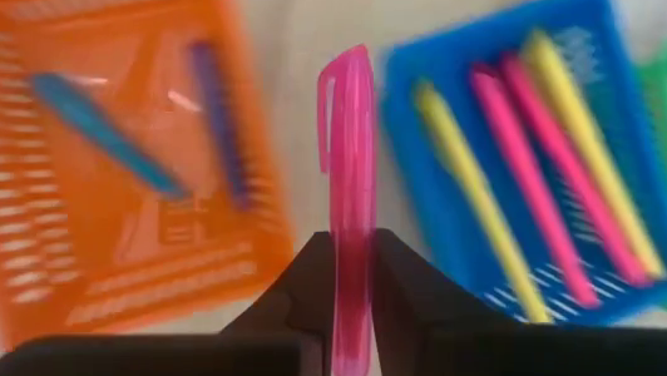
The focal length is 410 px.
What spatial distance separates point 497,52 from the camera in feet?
0.73

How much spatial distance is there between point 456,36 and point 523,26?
0.04m

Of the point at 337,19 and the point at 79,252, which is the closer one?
the point at 79,252

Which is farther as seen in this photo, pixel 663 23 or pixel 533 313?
pixel 663 23

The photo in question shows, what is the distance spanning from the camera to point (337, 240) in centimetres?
10.0

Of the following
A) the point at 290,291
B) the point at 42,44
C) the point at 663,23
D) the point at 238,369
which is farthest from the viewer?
the point at 663,23

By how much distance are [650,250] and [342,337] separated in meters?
0.18

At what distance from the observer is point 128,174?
0.20m

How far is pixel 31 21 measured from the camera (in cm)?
17.8

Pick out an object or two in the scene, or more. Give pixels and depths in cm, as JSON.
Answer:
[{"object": "slim pink plastic marker", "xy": [349, 202], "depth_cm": 10.3}]

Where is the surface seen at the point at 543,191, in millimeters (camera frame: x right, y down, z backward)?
(106, 2, -211)

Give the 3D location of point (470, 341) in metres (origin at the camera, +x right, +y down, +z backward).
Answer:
(0.017, 0.020, -0.053)

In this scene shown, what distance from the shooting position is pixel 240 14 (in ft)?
0.67

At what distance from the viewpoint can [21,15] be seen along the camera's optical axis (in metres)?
0.17

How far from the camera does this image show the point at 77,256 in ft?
0.61

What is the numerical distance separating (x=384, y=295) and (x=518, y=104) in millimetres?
183

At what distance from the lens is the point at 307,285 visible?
73 mm

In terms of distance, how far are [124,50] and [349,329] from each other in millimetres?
174
